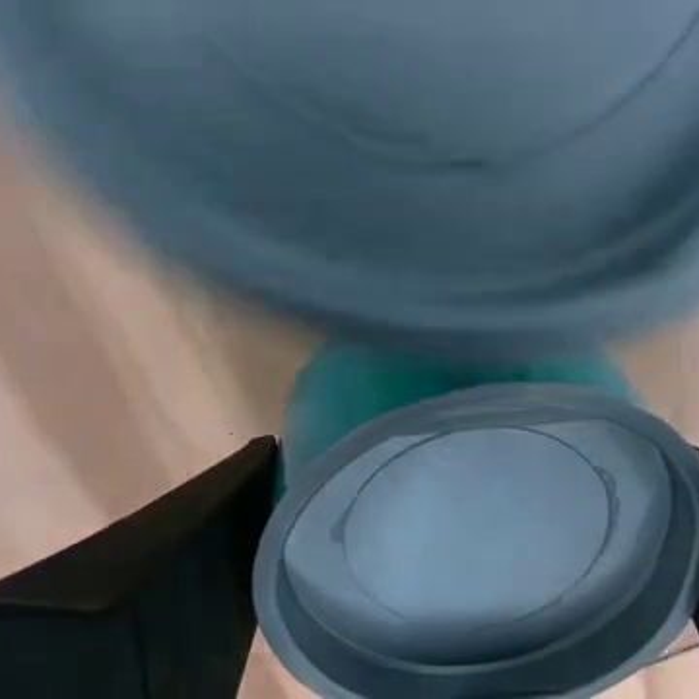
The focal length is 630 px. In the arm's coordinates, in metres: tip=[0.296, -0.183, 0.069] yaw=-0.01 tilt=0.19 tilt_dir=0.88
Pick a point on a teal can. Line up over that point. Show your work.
Teal can: at (482, 534)
Where the gripper would land: (480, 458)
Gap right in the image: about -0.003 m
Gap up in the image: about -0.003 m
Image right, in the arm's axes = (cos(yaw), sin(yaw)) = (cos(-0.01), sin(-0.01)) = (1.000, -0.010)
Image up, in the arm's axes = (-sin(yaw), cos(yaw)) = (0.010, 1.000)
Move = gap right * image right + gap up * image up = -0.003 * (1.000, -0.010) + (-0.003) * (0.010, 1.000) = (-0.003, -0.003) m
New position = tip + move = (0.296, -0.183) + (-0.003, -0.003) = (0.293, -0.186) m
Distance to move = sqrt((-0.003)^2 + (-0.003)^2) = 0.004 m
Lined up already (within 0.02 m)? 0.004 < 0.02, so yes
